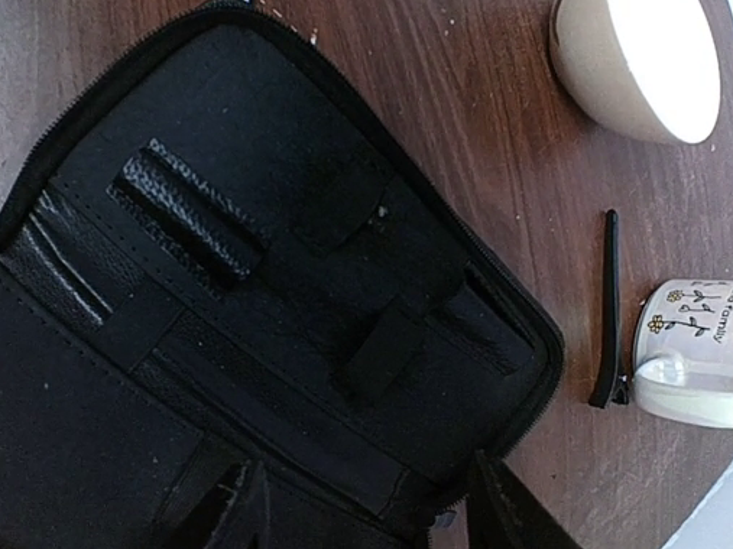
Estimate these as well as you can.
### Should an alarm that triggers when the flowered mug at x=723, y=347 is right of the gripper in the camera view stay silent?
No.

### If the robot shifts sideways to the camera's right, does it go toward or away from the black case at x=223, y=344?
Away from.

